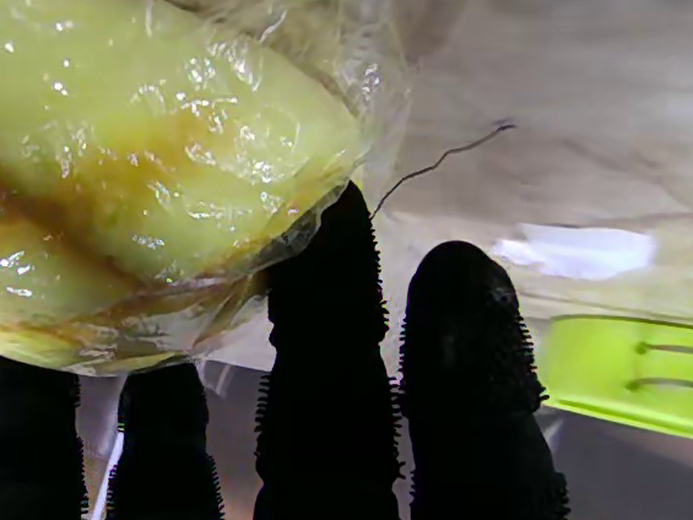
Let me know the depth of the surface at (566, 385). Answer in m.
Roughly 0.245 m.
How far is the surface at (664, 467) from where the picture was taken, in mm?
Roughly 552 mm.
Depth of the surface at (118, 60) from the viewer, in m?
Roughly 0.071 m.
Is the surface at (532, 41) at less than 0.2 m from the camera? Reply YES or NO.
YES.
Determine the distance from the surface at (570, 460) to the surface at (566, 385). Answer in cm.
Roughly 35.4 cm.
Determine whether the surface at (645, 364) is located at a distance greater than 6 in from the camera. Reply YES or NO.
YES.
